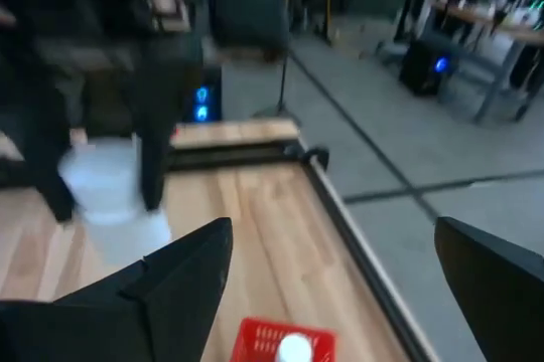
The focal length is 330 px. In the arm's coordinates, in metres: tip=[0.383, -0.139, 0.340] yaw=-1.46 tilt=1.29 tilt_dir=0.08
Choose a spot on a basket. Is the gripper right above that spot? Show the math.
Basket: at (260, 335)
Where the gripper would land: below the image
Gap right in the image: about -0.037 m
Gap up in the image: about 0.127 m
Image right, in the arm's axes = (cos(yaw), sin(yaw)) = (cos(-1.46), sin(-1.46)) = (0.111, -0.994)
Image up, in the arm's axes = (-sin(yaw), cos(yaw)) = (0.994, 0.111)
Move = gap right * image right + gap up * image up = -0.037 * (0.111, -0.994) + 0.127 * (0.994, 0.111) = (0.122, 0.051) m
Goal = tip + move = (0.383, -0.139) + (0.122, 0.051) = (0.505, -0.088) m
Distance to move = sqrt(0.122^2 + 0.051^2) = 0.132 m
Lined up (within 0.02 m)? 0.132 >= 0.02, so no
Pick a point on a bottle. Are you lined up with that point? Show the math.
Bottle: at (289, 343)
Where the gripper would land: below the image
Gap right in the image: about -0.003 m
Gap up in the image: about 0.103 m
Image right, in the arm's axes = (cos(yaw), sin(yaw)) = (cos(-1.46), sin(-1.46)) = (0.111, -0.994)
Image up, in the arm's axes = (-sin(yaw), cos(yaw)) = (0.994, 0.111)
Move = gap right * image right + gap up * image up = -0.003 * (0.111, -0.994) + 0.103 * (0.994, 0.111) = (0.102, 0.014) m
Goal = tip + move = (0.383, -0.139) + (0.102, 0.014) = (0.485, -0.125) m
Distance to move = sqrt(0.102^2 + 0.014^2) = 0.103 m
Lined up (within 0.02 m)? 0.103 >= 0.02, so no
